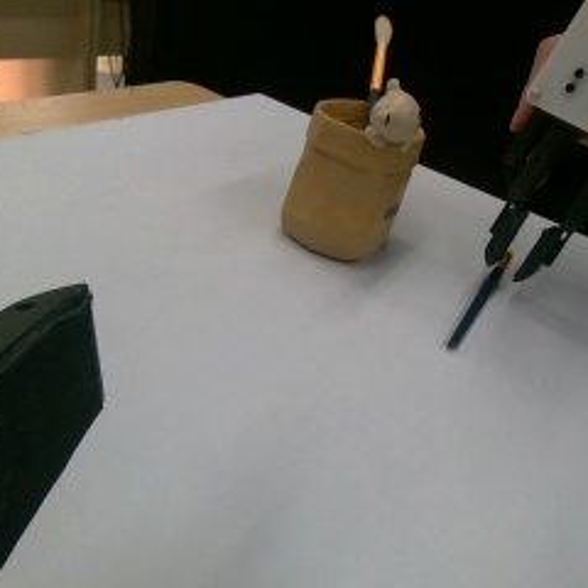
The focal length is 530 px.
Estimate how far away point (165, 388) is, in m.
0.212
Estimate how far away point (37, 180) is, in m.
0.318
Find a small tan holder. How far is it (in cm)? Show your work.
Pixel: (351, 177)
Opposite edges: (300, 163), (400, 197)
Size in pixels = sqrt((400 - 300)^2 + (197 - 163)^2) = 106 px
Real size ≈ 6.2 cm
Depth = focal length * real size / size in pixels = 530 * 6.2 / 106 = 31.0 cm
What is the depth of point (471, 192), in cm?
48.3
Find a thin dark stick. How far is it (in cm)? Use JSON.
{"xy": [496, 275], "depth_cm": 35.4}
